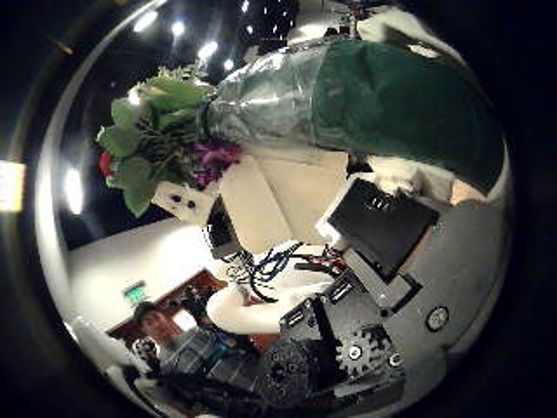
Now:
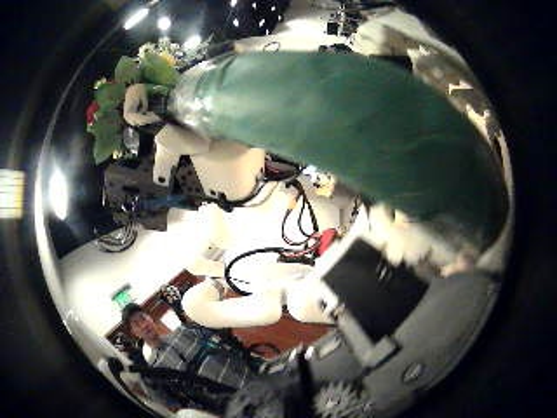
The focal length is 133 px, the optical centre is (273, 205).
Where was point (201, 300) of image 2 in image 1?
[225, 306]
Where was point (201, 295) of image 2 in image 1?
[225, 300]
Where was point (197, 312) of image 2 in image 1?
[222, 318]
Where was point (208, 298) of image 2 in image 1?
[232, 304]
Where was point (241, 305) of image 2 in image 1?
[266, 312]
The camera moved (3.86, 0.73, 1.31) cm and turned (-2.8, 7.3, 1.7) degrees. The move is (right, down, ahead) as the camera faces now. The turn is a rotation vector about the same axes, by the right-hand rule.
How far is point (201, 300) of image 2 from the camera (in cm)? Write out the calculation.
Same point in image 1: (225, 306)
Lens distortion: too large to triangulate
Depth by eye: about 27.9 cm
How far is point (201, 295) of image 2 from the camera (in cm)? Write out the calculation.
Same point in image 1: (225, 300)
Lens distortion: too large to triangulate
Depth by eye: about 29.3 cm
